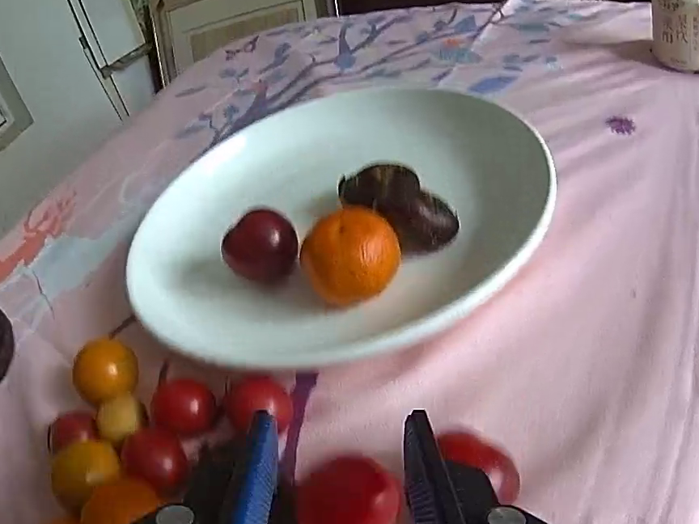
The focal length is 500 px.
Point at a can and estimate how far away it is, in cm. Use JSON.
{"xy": [680, 2], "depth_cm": 31.3}
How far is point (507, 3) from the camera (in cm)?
54.2
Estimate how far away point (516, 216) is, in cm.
24.0
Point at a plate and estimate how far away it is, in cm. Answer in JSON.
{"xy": [468, 148], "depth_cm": 30.6}
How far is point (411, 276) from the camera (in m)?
0.254
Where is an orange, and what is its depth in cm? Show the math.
Position in the image: (352, 247)
Endpoints: (309, 278), (394, 232)
Span in the image = √((394 − 309)² + (278 − 232)²) = 97 px
Real span ≈ 4.4 cm
Depth = focal length × real span ÷ span in the image = 500 × 4.4 ÷ 97 = 22.7 cm
